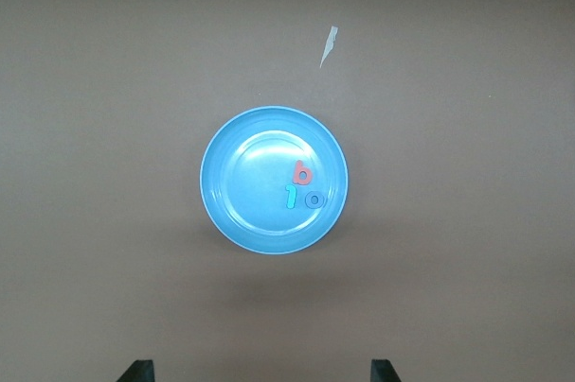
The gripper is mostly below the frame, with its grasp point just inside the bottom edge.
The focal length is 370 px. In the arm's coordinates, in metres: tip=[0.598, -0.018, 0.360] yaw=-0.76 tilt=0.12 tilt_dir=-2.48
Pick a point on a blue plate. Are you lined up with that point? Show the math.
Blue plate: pixel (275, 168)
Going straight down, the gripper lands at: (284, 220)
Offset right in the picture ≈ -0.012 m
Offset up in the picture ≈ 0.072 m
Picture right, in the arm's axes = (cos(yaw), sin(yaw)) = (cos(-0.76), sin(-0.76)) = (0.725, -0.689)
Picture up, in the arm's axes = (-sin(yaw), cos(yaw)) = (0.689, 0.725)
Move = offset right × picture right + offset up × picture up = -0.012 × (0.725, -0.689) + 0.072 × (0.689, 0.725) = (0.041, 0.060) m
Goal = tip + move = (0.598, -0.018) + (0.041, 0.060) = (0.639, 0.042) m
Distance to move = √(0.041² + 0.060²) = 0.073 m
Lined up (within 0.02 m)? 0.073 ≥ 0.02, so no
